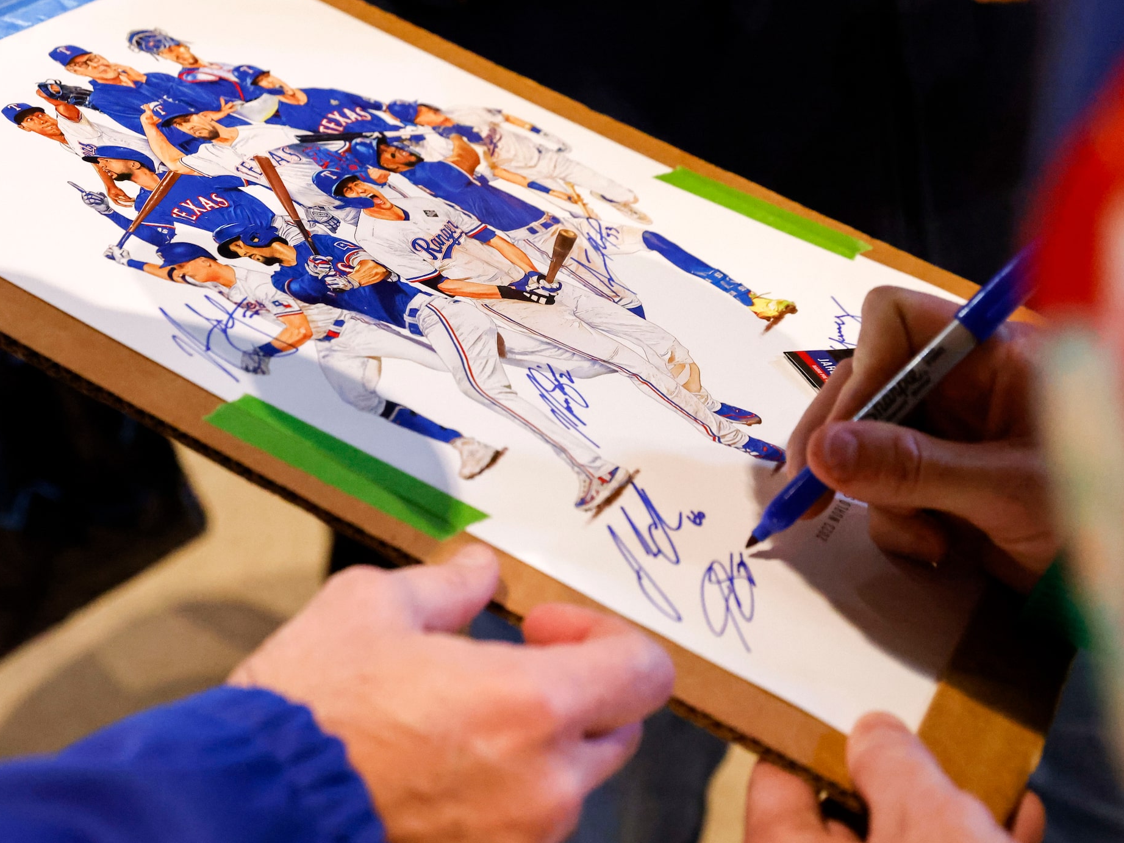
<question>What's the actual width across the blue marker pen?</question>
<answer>Approximately 0.5 in.</answer>
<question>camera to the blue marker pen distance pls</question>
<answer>Approximately 16.0 in.</answer>
